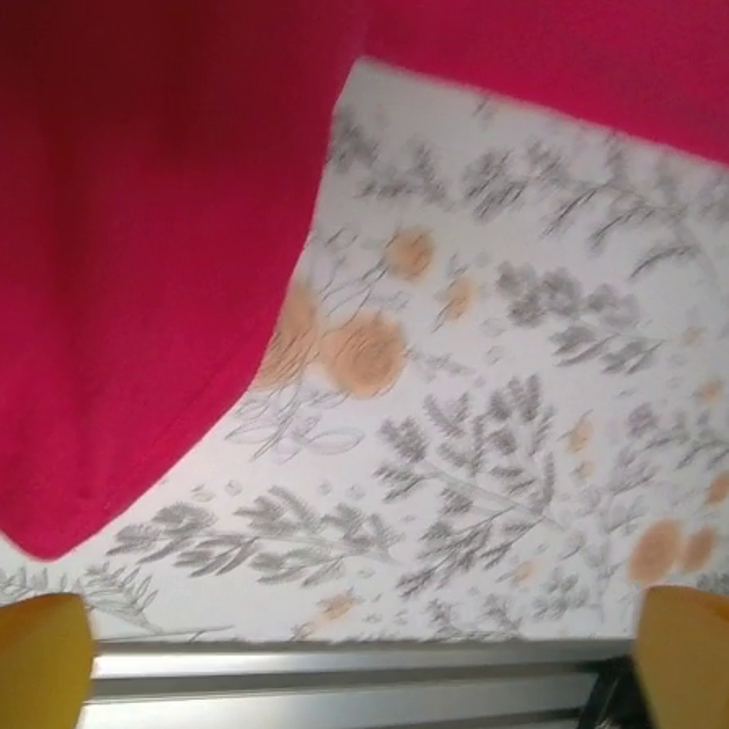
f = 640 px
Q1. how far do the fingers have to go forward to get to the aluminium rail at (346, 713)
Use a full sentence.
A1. Depth-wise, along the approach, the aluminium rail at (346, 713) lies in front of the fingers by 11.1 cm.

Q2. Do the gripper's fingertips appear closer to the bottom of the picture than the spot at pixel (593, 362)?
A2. Yes.

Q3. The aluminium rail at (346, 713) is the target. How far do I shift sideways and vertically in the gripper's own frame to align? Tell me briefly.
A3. The gripper should go 0.4 cm left and 17.0 cm down.

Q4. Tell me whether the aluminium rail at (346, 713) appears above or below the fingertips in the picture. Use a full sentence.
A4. In the picture, the aluminium rail at (346, 713) is below the fingertips.

